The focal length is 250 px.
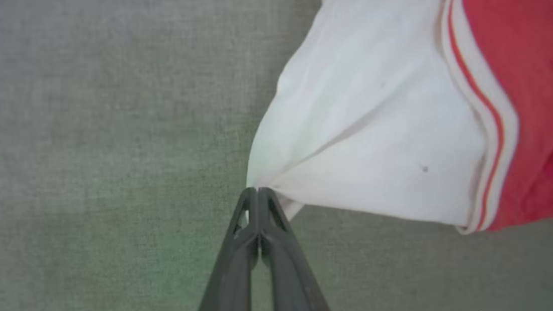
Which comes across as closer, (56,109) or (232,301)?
(232,301)

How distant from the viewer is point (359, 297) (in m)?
0.131

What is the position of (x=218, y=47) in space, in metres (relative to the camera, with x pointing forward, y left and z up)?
(0.127, 0.030, 0.056)

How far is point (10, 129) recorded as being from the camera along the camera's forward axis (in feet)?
0.398

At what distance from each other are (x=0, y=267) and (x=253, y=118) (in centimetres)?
16.3

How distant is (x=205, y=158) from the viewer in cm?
12.5

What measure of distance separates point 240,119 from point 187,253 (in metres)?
0.075

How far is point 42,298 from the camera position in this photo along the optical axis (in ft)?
0.399

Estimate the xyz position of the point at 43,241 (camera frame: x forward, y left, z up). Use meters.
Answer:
(0.121, 0.126, -0.047)

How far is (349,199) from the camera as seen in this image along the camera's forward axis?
0.139 meters

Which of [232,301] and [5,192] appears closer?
[232,301]

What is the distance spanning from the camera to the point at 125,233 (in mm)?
123

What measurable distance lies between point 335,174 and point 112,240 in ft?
0.405

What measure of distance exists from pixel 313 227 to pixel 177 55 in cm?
11.6

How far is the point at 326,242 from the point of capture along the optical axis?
0.439 feet

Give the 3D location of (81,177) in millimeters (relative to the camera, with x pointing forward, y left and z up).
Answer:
(122, 103, -11)

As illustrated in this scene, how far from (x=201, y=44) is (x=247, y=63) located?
2.6 cm

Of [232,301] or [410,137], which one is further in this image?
[410,137]

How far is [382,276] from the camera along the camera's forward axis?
0.134 m

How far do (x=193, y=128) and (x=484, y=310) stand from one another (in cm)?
18.8

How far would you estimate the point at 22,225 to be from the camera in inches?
4.73
